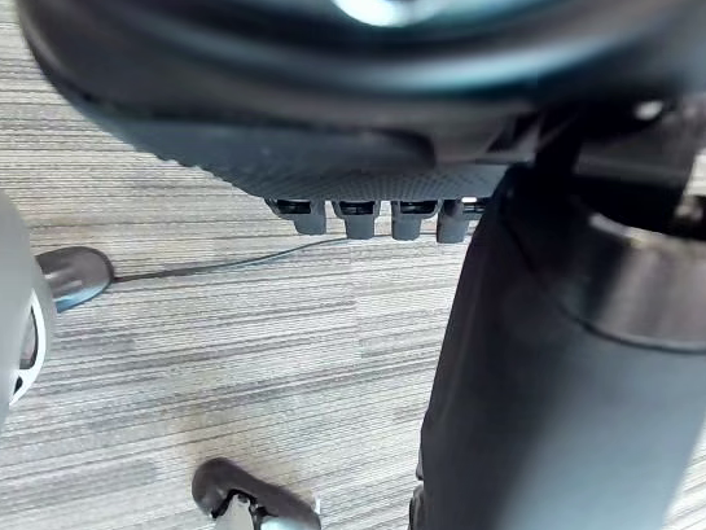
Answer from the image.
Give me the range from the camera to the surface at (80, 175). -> 21.5in
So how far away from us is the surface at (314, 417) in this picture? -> 23.8in
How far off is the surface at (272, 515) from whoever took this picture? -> 20.5in
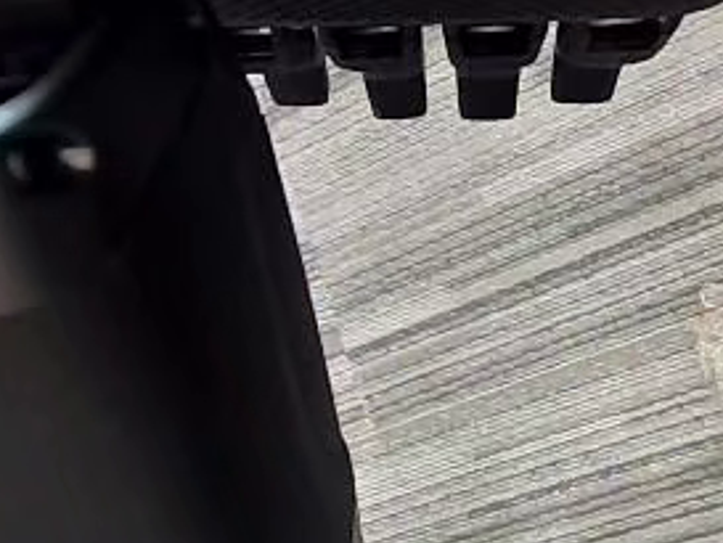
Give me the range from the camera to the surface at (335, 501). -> 3.2in
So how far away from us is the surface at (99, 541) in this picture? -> 2.1in
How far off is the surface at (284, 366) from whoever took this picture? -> 2.7in
